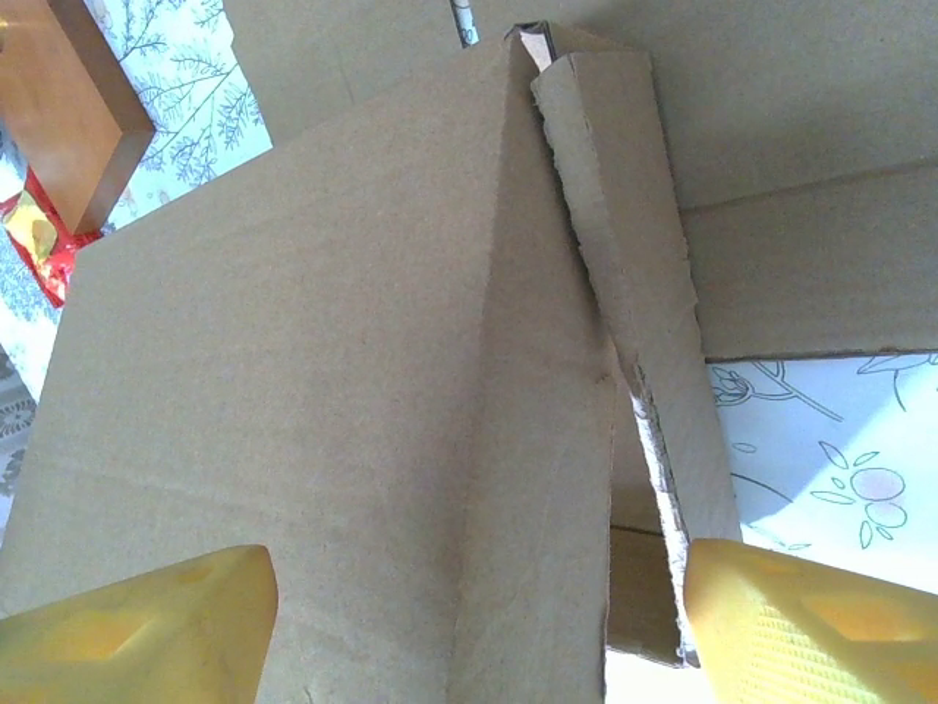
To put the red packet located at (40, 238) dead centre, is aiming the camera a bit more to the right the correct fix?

no

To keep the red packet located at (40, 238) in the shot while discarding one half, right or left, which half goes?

right

